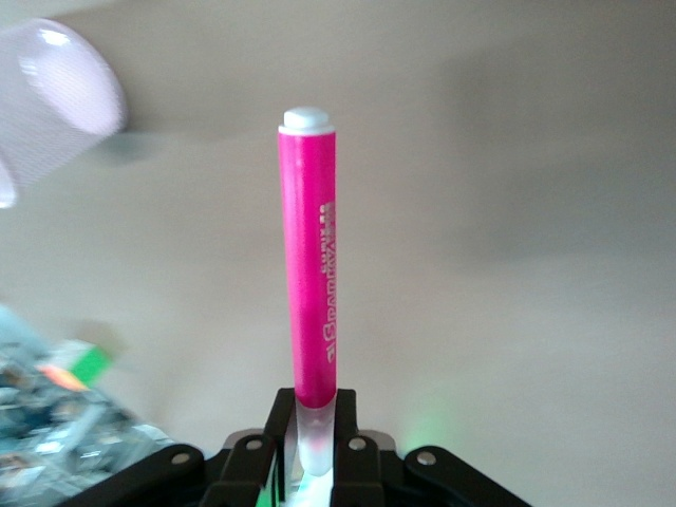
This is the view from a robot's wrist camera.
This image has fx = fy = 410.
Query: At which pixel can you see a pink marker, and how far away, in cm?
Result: <310, 264>, 11 cm
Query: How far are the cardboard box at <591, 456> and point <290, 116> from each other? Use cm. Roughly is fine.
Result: Not in the image
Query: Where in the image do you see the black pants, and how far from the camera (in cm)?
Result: Not in frame
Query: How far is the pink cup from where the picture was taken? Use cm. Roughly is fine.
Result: 29 cm
